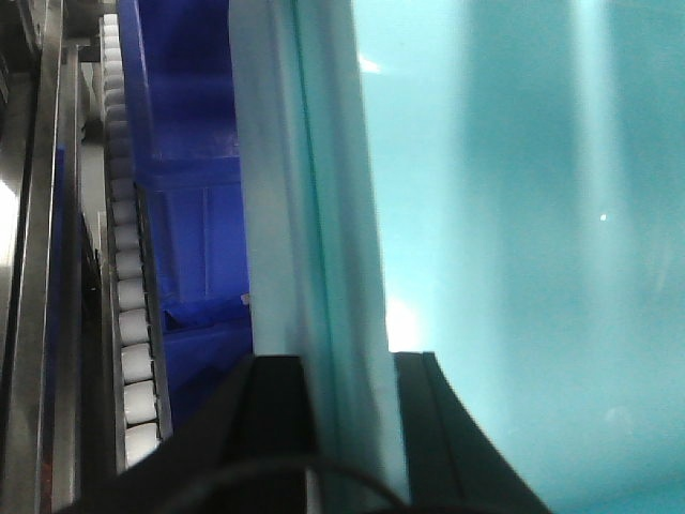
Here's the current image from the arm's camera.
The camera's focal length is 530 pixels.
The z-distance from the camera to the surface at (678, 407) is 226mm.
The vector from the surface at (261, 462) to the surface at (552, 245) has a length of 174mm.
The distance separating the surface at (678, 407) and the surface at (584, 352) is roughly 52mm.
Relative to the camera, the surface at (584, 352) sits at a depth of 218mm.
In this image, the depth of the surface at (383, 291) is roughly 91mm.
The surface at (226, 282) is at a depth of 588mm.
